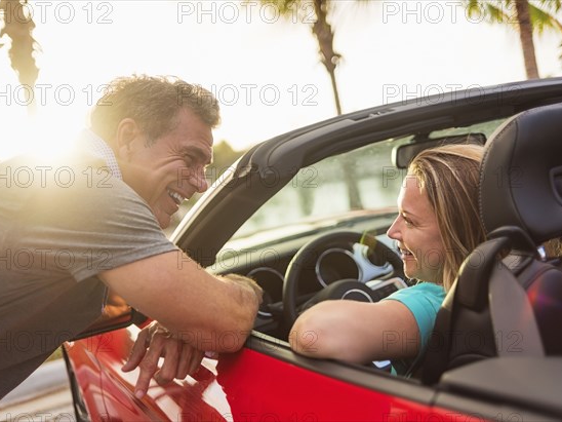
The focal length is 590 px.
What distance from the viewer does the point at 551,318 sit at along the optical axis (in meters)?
1.21

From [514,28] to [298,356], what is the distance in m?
14.2

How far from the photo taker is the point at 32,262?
179 centimetres

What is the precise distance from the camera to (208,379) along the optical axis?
1790 millimetres

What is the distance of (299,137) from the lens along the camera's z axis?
1778mm

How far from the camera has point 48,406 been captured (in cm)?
503

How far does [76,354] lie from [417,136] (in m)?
1.99

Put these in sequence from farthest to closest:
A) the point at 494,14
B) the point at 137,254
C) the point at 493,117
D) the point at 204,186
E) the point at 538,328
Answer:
the point at 494,14 → the point at 204,186 → the point at 493,117 → the point at 137,254 → the point at 538,328

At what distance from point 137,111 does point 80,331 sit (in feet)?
2.88

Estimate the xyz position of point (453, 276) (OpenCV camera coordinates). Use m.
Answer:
(0.50, 0.19, 1.69)

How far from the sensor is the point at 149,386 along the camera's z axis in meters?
1.98

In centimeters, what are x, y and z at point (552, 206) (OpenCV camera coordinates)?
(63, -1, 136)

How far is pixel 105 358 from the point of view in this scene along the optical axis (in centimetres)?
252

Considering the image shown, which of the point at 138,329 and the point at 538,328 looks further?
the point at 138,329

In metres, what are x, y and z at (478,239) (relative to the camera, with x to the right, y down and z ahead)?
(0.56, 0.08, 1.68)

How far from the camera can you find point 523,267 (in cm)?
128

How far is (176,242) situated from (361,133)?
77cm

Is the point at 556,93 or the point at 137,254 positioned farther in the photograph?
the point at 556,93

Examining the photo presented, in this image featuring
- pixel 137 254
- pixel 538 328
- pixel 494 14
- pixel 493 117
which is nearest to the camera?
pixel 538 328

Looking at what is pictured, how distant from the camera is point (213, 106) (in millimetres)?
2497

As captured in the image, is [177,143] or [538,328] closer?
[538,328]

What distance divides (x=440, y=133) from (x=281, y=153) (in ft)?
2.73

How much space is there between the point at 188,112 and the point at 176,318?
1.00 m
